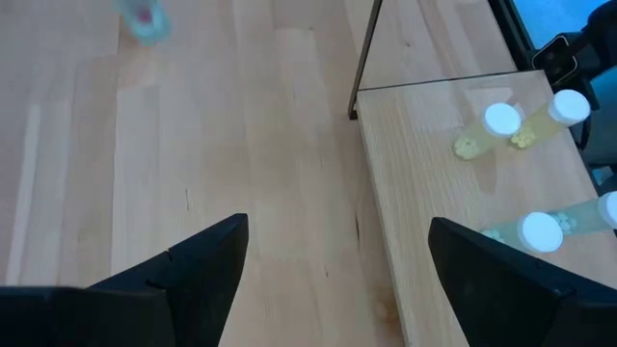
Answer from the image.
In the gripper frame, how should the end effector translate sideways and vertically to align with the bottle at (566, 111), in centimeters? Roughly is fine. You'd move 18 cm right and 2 cm up.
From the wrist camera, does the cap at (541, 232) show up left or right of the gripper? Right, no doubt.
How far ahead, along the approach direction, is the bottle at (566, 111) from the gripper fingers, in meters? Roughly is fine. 0.14 m in the pointing direction.
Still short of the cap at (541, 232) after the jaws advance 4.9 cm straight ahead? Yes
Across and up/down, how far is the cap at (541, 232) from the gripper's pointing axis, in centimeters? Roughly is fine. Move 14 cm right and 5 cm down.
